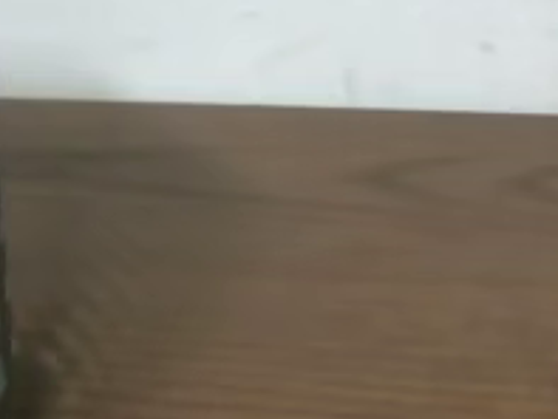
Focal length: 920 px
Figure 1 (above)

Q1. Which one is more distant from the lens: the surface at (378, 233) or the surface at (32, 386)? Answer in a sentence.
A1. Of the surface at (378, 233) and the surface at (32, 386), the camera is farther from the surface at (378, 233).

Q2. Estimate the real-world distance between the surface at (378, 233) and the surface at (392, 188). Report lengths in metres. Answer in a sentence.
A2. The actual distance between the surface at (378, 233) and the surface at (392, 188) is close to 0.051 m.

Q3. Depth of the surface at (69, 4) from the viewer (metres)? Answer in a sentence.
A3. In this image, the depth of the surface at (69, 4) is roughly 0.618 m.

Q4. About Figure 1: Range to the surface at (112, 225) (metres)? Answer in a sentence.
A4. Seen from the camera, the surface at (112, 225) lies at a depth of 0.499 m.

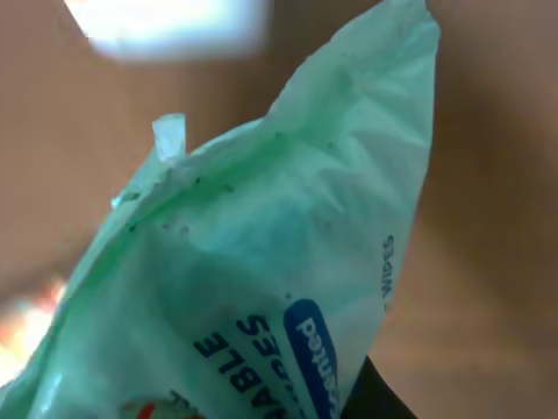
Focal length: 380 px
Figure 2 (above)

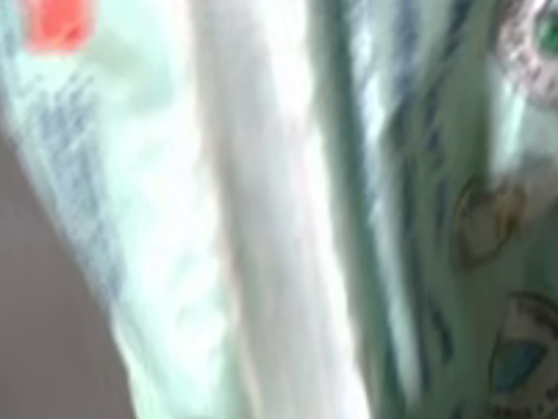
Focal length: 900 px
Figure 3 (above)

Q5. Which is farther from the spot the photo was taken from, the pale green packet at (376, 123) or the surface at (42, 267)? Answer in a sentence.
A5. Of the pale green packet at (376, 123) and the surface at (42, 267), the more distant from the viewpoint is the surface at (42, 267).

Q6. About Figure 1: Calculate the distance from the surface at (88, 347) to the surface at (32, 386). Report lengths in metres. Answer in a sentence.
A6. The surface at (32, 386) lies at a distance from the surface at (88, 347) of about 0.030 m.

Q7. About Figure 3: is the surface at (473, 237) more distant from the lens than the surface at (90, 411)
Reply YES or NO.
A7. NO

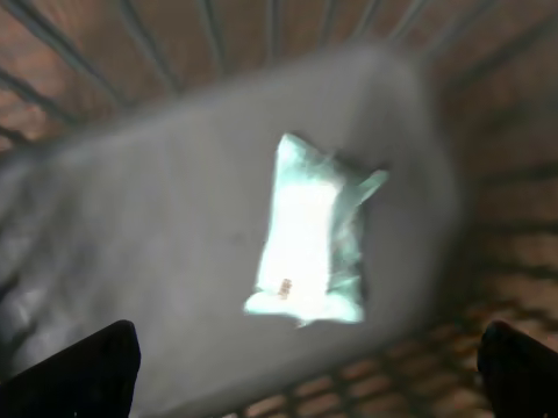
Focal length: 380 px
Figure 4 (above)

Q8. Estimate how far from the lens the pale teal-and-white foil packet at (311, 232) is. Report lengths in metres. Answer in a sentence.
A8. In camera coordinates, the pale teal-and-white foil packet at (311, 232) has a depth of 0.293 m.

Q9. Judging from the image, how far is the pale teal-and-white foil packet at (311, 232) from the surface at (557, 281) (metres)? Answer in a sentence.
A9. The segment joining the pale teal-and-white foil packet at (311, 232) and the surface at (557, 281) has a length of 0.167 m.

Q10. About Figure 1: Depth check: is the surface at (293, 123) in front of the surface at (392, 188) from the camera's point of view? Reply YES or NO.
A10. NO

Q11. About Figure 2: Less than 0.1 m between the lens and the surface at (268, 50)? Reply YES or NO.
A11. NO

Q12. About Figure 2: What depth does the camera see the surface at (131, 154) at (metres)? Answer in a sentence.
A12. Relative to the camera, the surface at (131, 154) sits at a depth of 0.201 m.

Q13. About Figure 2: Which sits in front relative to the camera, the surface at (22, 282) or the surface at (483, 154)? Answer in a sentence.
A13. In the comparison between the surface at (22, 282) and the surface at (483, 154), the closer to the camera is the surface at (22, 282).

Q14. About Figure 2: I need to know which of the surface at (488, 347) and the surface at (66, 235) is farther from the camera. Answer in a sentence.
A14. Between the surface at (488, 347) and the surface at (66, 235), the one lying at greater depth is the surface at (488, 347).

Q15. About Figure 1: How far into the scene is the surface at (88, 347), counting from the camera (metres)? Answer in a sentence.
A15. The distance from the camera to the surface at (88, 347) is 0.409 m.

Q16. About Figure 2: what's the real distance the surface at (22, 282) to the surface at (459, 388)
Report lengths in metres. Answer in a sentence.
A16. Between the surface at (22, 282) and the surface at (459, 388), the distance is 0.247 m.

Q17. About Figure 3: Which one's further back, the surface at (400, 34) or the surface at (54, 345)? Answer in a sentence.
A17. Seen from the camera, of the surface at (400, 34) and the surface at (54, 345) the further one is the surface at (54, 345).

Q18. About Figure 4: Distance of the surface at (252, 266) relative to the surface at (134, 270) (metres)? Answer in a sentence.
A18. The surface at (134, 270) and the surface at (252, 266) are 0.089 m apart.

